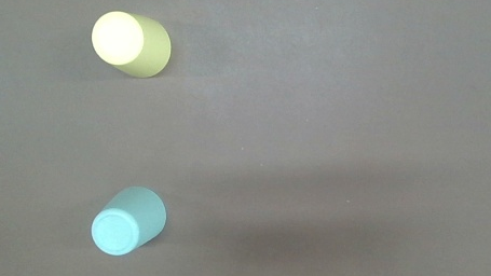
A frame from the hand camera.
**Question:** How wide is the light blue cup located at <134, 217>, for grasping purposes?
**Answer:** Approximately 6.5 cm.

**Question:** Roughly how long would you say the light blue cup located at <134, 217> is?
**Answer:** 9.7 cm.

